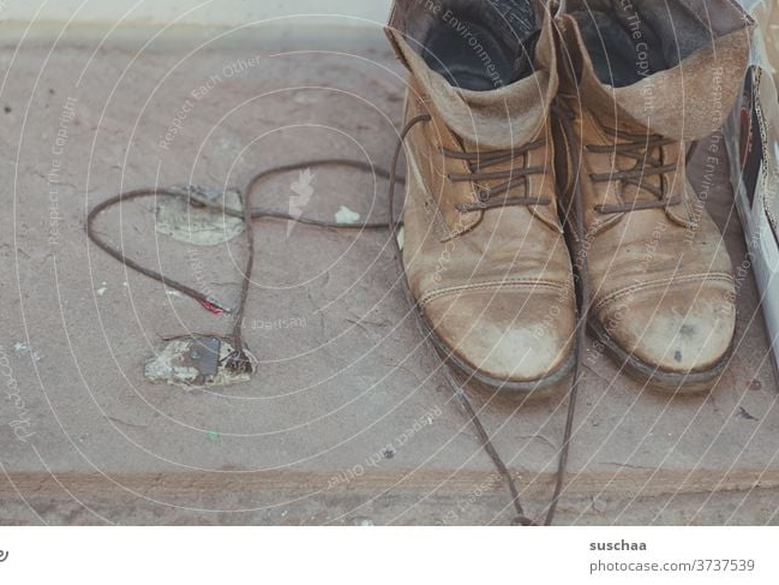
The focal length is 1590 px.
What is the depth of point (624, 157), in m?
1.026
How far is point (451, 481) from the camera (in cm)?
95.3
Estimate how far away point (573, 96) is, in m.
1.020
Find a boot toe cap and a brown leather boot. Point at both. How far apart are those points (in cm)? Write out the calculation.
Boot toe cap: at (505, 333), depth ≈ 97.8 cm
Brown leather boot: at (641, 143), depth ≈ 102.0 cm
Difference in the image plane ≈ 15.1 cm
Depth difference = 102.0 - 97.8 = 4.2 cm
Straight-line distance = √(difference in the image plane² + depth difference²) = √(15.1² + 4.2²) = 15.7 cm
